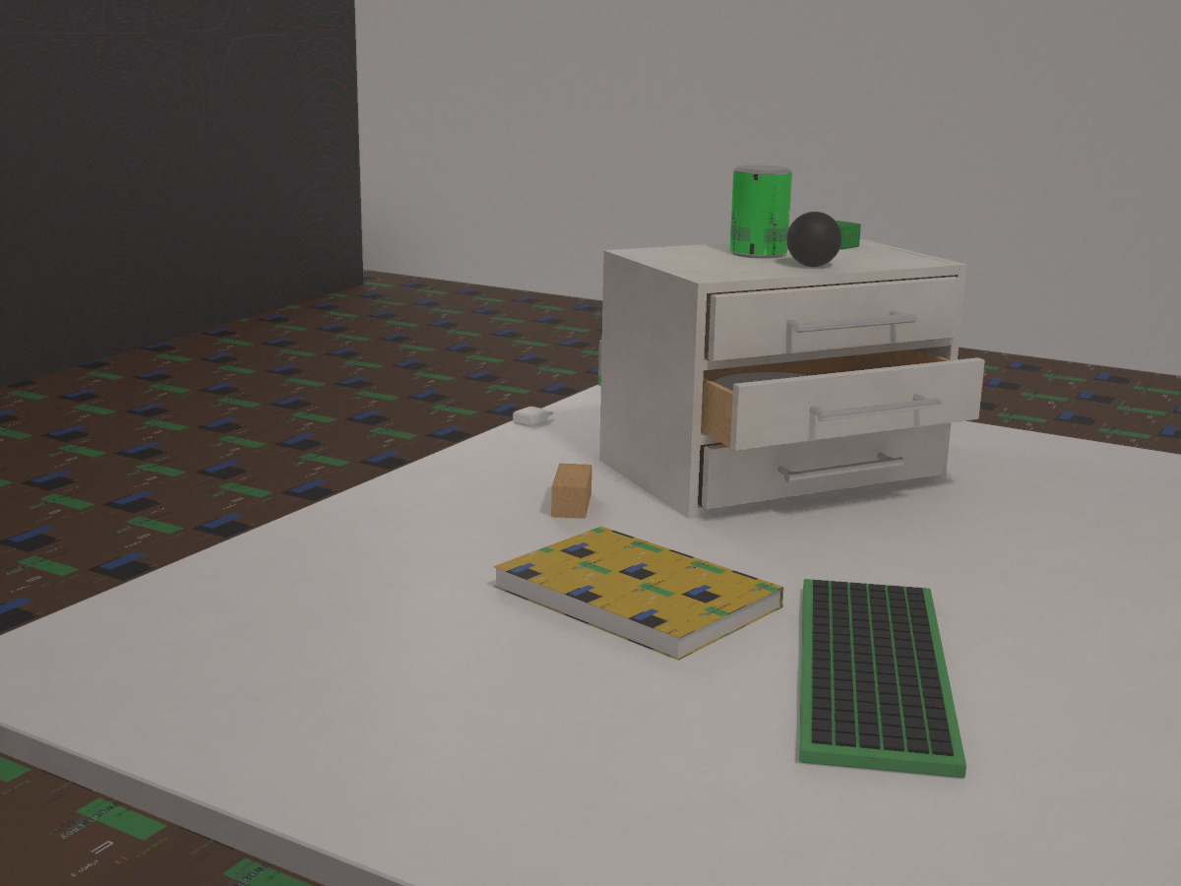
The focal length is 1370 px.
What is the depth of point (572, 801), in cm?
104.3
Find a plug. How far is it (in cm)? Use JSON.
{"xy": [530, 415], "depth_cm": 199.7}
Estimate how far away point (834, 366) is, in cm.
189.8
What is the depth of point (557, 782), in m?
1.069
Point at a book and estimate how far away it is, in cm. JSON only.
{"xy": [640, 591], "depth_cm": 137.3}
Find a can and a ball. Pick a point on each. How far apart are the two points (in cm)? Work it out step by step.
Can: at (760, 211), depth ≈ 171.7 cm
Ball: at (814, 238), depth ≈ 164.4 cm
Offset in the image plane ≈ 7.2 cm
Depth offset = 171.7 − 164.4 = 7.3 cm
Total distance = √(offset in the image plane² + depth offset²) = √(7.2² + 7.3²) = 10.3 cm
